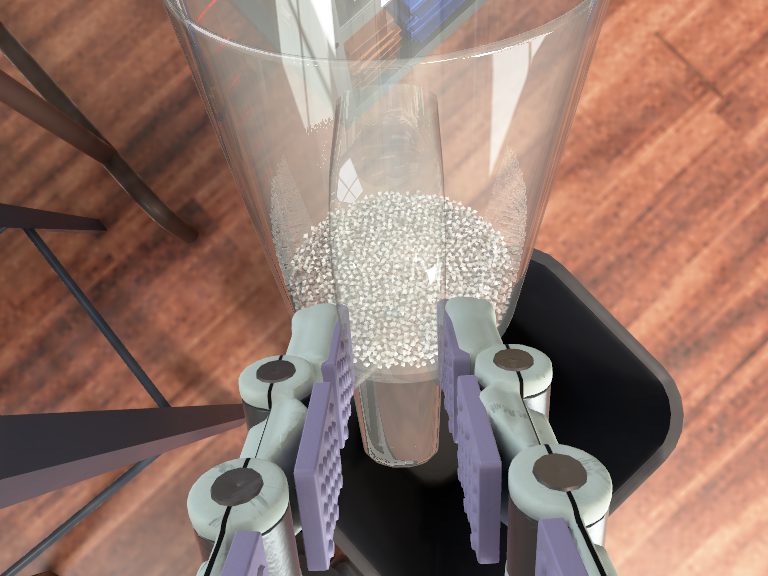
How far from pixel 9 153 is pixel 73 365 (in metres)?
0.36

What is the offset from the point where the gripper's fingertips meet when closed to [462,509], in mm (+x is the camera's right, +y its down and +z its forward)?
(97, 260, 646)

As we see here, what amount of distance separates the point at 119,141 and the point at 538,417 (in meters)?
1.02

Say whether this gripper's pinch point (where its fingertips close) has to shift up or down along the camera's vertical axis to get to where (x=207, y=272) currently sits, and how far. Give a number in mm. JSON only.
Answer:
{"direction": "up", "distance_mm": 45}

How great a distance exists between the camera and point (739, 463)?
91.2 cm

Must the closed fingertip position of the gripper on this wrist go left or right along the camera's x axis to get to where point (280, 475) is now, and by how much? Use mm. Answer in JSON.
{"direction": "left", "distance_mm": 19}

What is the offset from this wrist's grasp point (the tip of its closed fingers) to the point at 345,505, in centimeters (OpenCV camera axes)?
(-4.0, 19.0, 46.1)

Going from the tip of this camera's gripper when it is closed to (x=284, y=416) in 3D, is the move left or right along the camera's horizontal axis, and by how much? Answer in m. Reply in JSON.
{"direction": "left", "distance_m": 0.021}

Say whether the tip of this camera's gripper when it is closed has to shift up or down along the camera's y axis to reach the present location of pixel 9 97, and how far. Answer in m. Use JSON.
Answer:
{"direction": "up", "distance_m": 0.220}

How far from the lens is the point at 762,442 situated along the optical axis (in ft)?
3.00

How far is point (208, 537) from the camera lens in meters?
0.09

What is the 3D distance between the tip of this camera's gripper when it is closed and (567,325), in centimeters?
53.3

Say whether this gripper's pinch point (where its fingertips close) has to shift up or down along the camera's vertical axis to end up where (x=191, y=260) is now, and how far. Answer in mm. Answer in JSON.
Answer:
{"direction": "up", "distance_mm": 64}

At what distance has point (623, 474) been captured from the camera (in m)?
0.55

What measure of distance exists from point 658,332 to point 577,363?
296 millimetres

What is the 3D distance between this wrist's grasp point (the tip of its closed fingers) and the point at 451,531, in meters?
0.66

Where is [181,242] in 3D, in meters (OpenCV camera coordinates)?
(-0.318, -0.071, 0.972)

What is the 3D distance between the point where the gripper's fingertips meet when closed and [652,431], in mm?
504

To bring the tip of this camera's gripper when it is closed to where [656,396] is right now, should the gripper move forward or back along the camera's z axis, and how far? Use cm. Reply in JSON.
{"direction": "forward", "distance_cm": 42.7}

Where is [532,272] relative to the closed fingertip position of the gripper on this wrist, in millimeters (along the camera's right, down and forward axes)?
(140, -36, 456)
